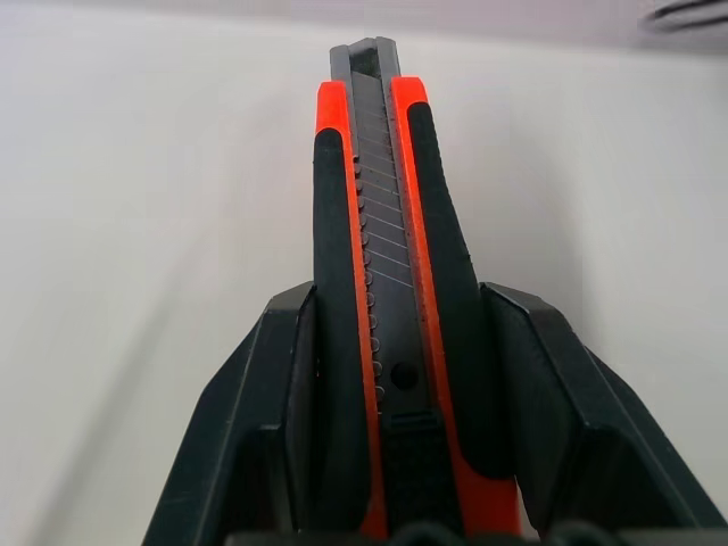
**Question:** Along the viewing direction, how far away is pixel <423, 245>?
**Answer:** About 9.1 cm

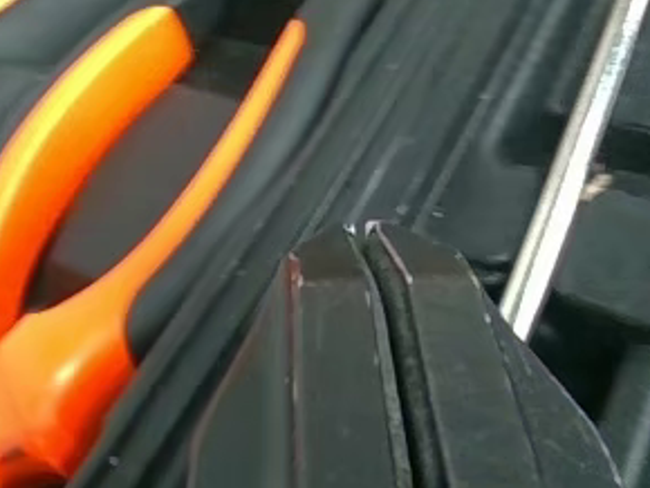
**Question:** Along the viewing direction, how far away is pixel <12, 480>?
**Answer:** About 10.8 cm

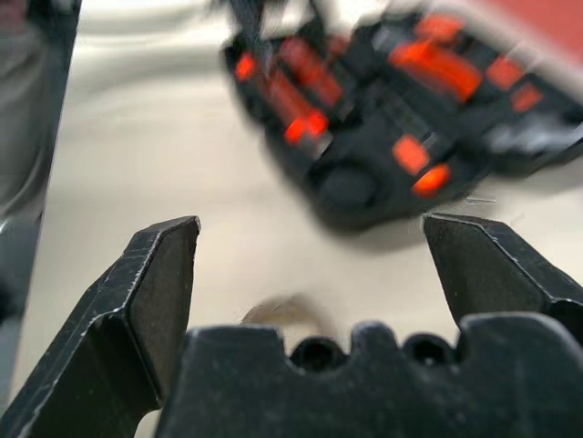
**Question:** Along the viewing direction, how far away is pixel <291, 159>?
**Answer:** About 26.5 cm

